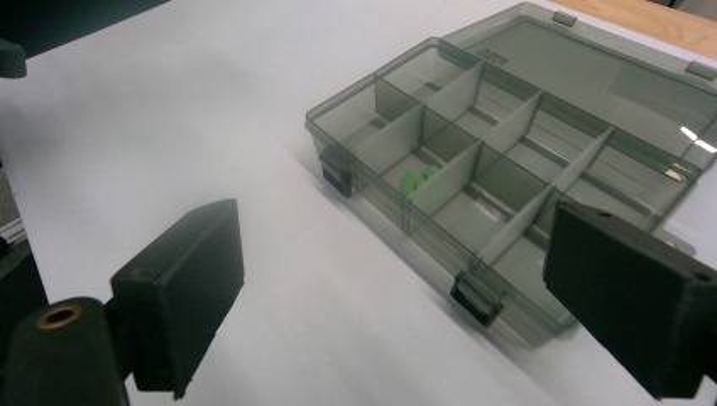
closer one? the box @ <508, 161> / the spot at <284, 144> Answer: box @ <508, 161>
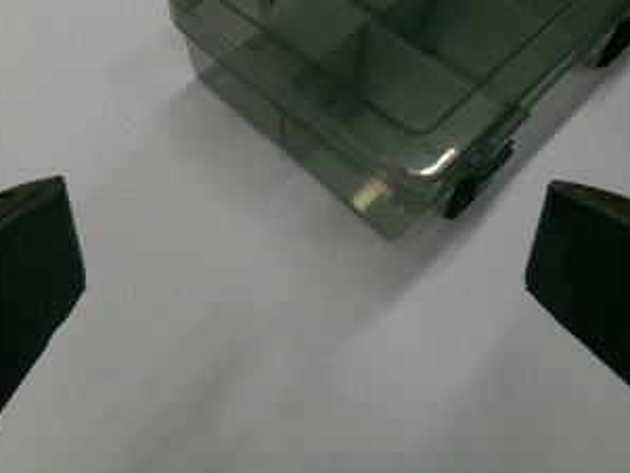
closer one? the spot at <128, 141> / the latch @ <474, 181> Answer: latch @ <474, 181>
